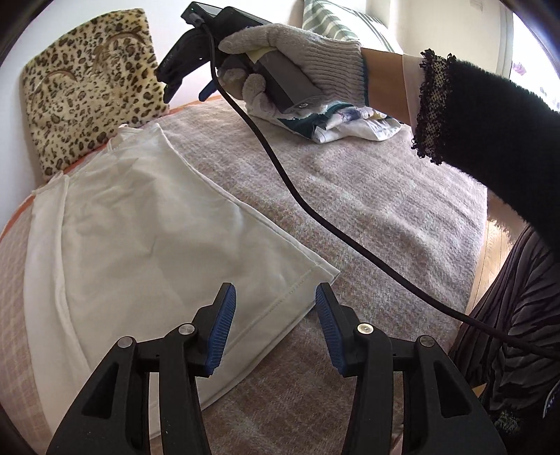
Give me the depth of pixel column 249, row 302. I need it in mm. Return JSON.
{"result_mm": 131}
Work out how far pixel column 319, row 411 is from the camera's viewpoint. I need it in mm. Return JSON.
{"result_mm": 89}
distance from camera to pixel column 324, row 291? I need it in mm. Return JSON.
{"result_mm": 103}
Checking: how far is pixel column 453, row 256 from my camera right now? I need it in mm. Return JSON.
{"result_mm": 155}
